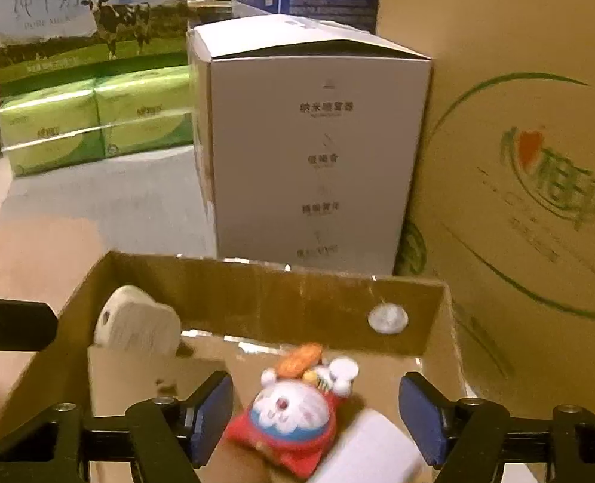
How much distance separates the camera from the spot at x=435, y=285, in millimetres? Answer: 247 mm
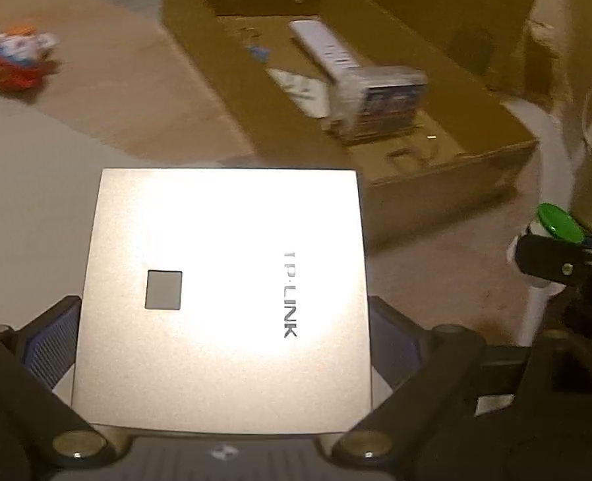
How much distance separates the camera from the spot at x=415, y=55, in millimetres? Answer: 468 mm
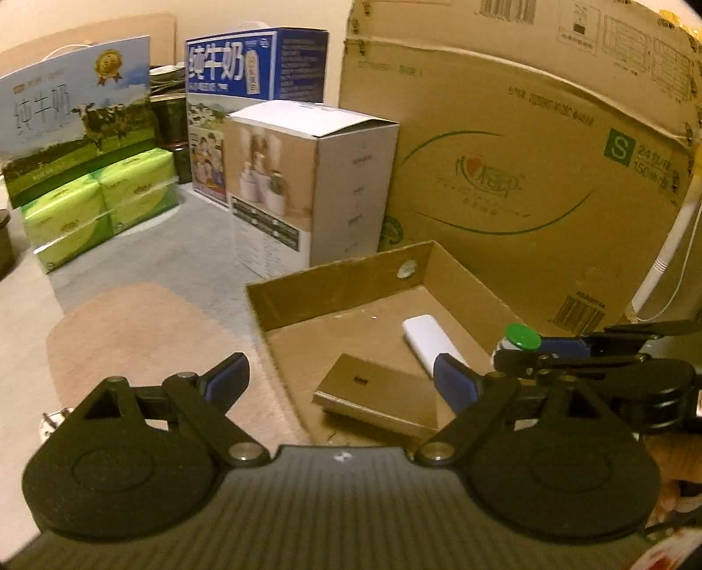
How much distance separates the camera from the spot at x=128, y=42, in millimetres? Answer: 312 mm
